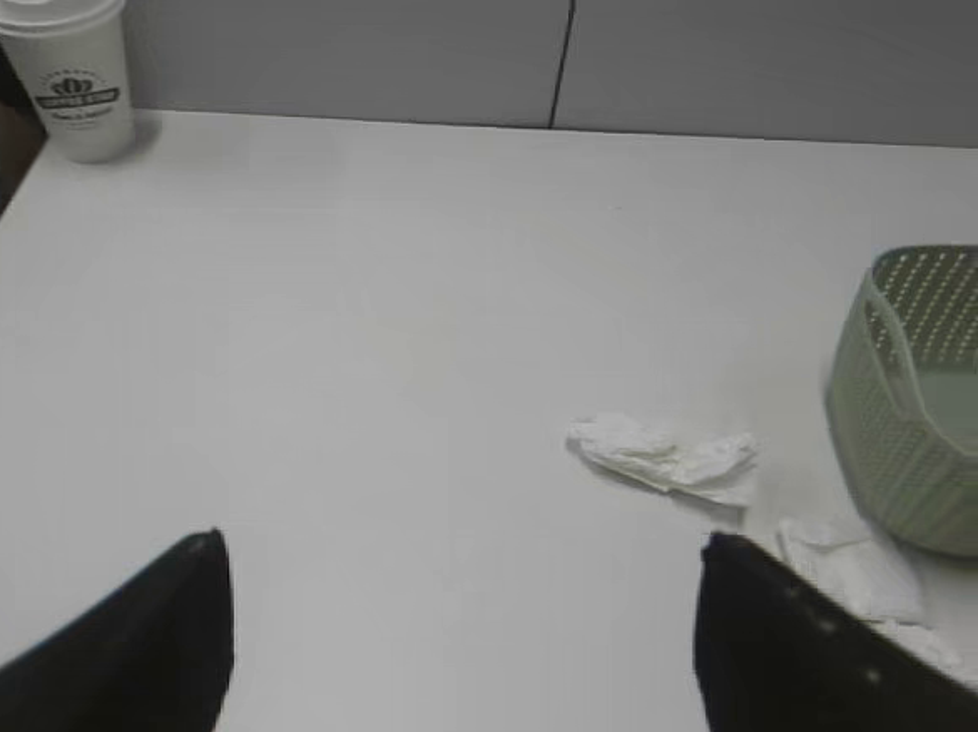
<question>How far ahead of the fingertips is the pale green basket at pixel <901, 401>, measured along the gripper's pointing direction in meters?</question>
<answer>around 0.272 m</answer>
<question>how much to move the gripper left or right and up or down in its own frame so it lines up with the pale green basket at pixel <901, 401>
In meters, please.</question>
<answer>right by 0.216 m; down by 0.079 m</answer>
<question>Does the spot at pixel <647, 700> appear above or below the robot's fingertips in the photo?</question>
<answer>below</answer>
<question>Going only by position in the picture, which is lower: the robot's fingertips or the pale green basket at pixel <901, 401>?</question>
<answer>the robot's fingertips</answer>
